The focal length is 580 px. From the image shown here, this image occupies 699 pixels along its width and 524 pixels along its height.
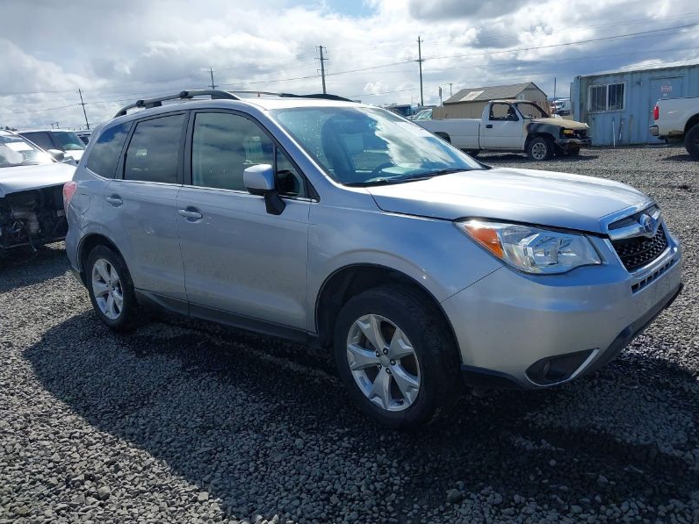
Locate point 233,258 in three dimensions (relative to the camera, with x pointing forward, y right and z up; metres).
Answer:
(3.74, -0.75, 0.02)

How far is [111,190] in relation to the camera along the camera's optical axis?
4.73 meters

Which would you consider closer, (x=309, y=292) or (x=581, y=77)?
(x=309, y=292)

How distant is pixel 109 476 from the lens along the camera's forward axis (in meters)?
2.97

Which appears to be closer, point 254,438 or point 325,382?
point 254,438

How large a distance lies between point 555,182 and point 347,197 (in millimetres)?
1303

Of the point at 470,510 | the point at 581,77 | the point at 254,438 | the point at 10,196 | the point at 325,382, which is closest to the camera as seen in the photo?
the point at 470,510

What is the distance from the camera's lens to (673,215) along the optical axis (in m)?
8.42

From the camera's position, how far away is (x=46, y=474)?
301cm

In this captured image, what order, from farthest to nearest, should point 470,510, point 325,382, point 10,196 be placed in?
point 10,196, point 325,382, point 470,510

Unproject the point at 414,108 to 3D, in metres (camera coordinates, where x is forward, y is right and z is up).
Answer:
(47.15, 5.25, 12.49)

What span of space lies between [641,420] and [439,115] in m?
26.5

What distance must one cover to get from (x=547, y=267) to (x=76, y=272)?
4.27m

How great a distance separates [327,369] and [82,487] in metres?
1.68

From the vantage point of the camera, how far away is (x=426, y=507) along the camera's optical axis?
2564 mm

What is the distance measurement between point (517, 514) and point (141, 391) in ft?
8.37

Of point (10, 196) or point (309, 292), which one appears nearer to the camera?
point (309, 292)

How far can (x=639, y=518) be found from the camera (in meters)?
2.38

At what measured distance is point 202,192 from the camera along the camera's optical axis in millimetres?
3962

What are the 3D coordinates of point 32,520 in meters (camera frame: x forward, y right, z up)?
(2.67, -1.45, -1.19)

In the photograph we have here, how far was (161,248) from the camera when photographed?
4.29 m

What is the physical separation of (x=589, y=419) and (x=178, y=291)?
2.86 metres

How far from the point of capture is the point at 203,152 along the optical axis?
4097 mm
